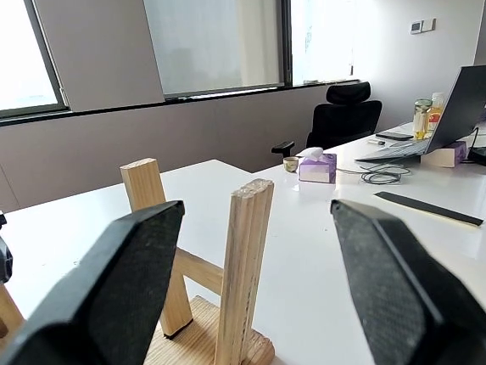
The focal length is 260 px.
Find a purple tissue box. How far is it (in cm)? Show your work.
Location: (314, 171)
Edge pixels: (299, 168), (336, 168)
Apparent size = 336 - 299 = 37 px
Physical size ≈ 10.9 cm
Distance = focal length * physical size / apparent size = 260 * 10.9 / 37 = 76.6 cm
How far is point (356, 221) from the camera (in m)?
0.081
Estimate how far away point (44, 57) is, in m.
1.121
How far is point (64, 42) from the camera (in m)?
1.094
